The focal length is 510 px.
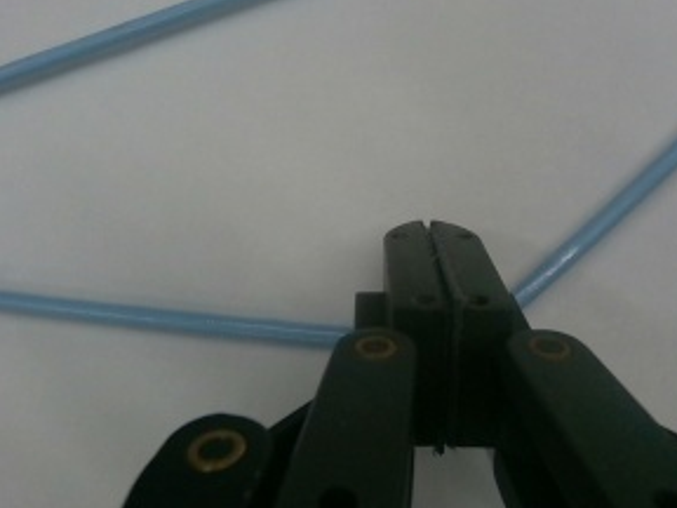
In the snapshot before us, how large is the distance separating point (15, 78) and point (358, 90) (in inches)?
3.82

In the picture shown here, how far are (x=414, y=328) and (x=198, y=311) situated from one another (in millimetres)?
75

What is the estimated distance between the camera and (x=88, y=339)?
0.136m

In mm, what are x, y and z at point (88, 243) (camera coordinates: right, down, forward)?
(-66, -3, 140)

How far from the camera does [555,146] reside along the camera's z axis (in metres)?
0.126

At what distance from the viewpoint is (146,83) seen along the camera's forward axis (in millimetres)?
143

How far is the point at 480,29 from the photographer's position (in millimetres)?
132

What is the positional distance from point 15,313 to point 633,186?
0.162 m

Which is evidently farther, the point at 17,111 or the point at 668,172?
the point at 17,111

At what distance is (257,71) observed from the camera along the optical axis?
13.9cm

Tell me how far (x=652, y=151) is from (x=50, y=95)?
0.162 metres

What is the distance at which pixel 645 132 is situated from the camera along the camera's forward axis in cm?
12.3

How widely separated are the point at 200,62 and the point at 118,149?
3.2 centimetres

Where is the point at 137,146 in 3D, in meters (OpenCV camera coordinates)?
(-0.054, -0.029, 0.141)

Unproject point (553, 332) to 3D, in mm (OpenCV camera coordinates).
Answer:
(31, 11, 72)

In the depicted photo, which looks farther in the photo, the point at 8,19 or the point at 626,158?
the point at 8,19

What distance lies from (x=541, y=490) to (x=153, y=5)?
0.490 ft

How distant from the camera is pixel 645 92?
124 millimetres

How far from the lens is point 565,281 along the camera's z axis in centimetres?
12.2

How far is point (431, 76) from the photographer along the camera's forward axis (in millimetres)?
132

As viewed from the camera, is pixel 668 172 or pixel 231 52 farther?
pixel 231 52
